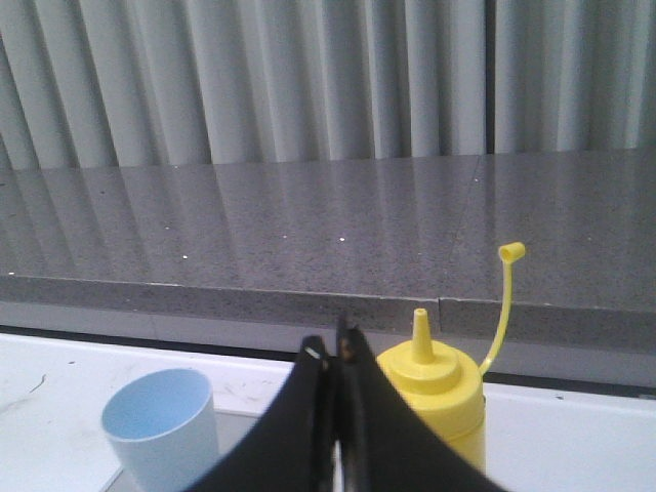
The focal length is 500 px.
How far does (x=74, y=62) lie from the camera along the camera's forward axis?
4.248 ft

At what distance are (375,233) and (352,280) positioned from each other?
147 millimetres

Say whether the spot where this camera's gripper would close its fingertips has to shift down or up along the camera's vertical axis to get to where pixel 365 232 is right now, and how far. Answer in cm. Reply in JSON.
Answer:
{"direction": "up", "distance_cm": 3.5}

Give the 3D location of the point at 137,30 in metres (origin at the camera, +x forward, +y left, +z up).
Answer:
(1.225, 0.451, 0.491)

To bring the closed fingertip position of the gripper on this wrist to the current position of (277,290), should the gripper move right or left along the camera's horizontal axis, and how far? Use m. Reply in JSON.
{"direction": "left", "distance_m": 0.056}

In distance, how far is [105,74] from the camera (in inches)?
49.97

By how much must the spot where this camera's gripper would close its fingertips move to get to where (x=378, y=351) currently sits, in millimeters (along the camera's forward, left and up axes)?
(430, -55, -95)

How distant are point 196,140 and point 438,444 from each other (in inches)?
52.00

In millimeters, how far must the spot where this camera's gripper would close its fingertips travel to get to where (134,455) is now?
261

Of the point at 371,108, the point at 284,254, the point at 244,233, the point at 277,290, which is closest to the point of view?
the point at 277,290

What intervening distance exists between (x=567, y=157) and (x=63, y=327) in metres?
0.917

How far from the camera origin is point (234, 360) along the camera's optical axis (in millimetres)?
612

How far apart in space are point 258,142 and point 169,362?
762 millimetres

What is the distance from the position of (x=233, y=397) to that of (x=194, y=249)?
241 mm

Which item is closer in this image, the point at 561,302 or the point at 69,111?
the point at 561,302

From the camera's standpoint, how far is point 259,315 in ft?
1.895

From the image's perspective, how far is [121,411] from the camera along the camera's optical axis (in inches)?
13.98

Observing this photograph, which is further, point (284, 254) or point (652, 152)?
point (652, 152)

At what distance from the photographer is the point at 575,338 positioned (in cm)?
46.8

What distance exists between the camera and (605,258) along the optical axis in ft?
1.786

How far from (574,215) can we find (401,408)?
67.6 cm

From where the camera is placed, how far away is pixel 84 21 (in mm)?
1243

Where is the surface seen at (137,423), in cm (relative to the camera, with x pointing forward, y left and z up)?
(36.0, 13.2, -13.4)

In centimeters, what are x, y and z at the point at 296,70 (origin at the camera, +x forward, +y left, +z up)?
(115.0, 6.4, 37.3)

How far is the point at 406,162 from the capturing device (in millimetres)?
1088

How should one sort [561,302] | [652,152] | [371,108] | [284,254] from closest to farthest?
[561,302] → [284,254] → [652,152] → [371,108]
